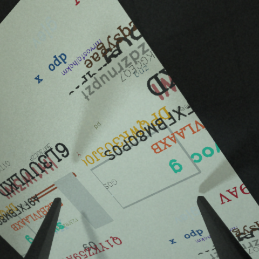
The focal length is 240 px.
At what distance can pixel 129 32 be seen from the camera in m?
0.132

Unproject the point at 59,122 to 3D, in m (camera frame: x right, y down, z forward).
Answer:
(-0.048, -0.005, 0.162)

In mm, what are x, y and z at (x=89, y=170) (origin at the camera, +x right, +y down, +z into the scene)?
(-30, 30, 175)

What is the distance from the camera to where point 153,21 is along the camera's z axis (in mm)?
129

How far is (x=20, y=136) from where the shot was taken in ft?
0.566

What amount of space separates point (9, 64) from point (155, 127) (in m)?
0.102

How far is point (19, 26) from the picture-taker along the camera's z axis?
0.140 m

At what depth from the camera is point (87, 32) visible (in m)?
0.136

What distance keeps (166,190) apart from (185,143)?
0.039 m

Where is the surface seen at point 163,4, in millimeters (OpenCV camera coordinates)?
(17, -64, 125)

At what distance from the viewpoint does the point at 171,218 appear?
0.590 feet

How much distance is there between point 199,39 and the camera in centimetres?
12.9

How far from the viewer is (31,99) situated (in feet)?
0.521

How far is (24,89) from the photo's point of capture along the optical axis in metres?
0.157
